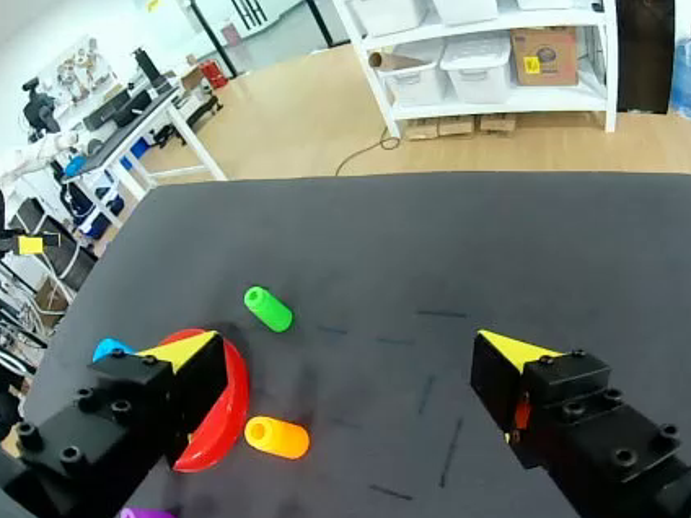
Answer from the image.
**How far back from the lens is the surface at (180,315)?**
0.44 metres

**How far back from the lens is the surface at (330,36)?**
2.98 metres

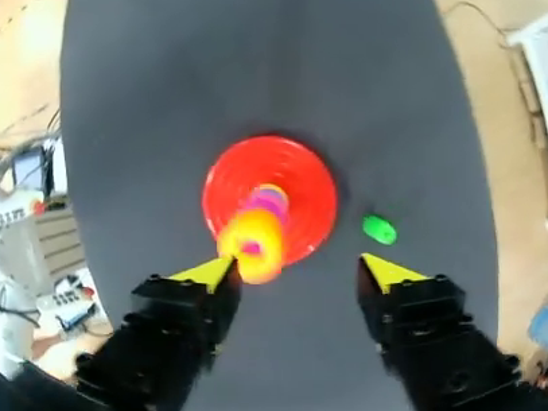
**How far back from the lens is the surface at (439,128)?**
0.36 metres

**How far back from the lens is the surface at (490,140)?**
1.03 metres

